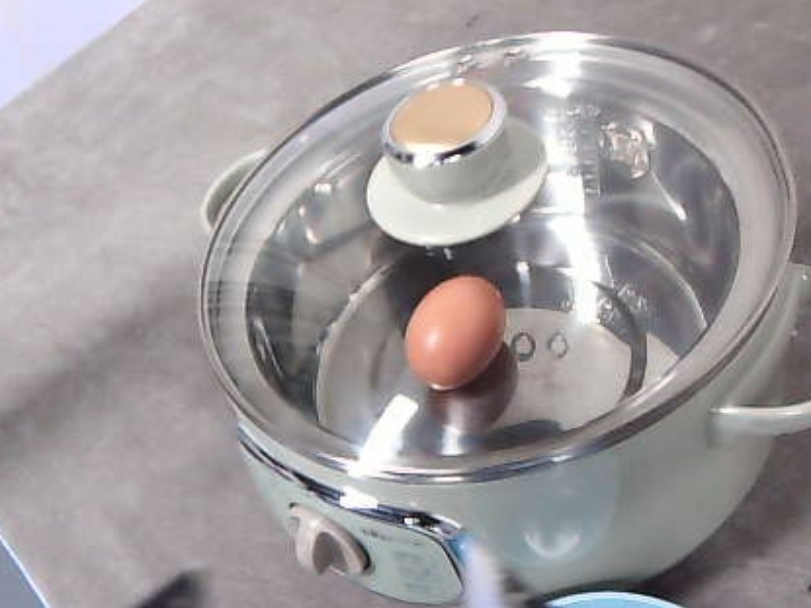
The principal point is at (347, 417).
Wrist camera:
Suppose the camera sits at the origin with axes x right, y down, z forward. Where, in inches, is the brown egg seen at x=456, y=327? 1.9, -1.6, 15.8
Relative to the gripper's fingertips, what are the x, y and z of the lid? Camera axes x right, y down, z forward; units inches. 4.4, -5.5, 10.9
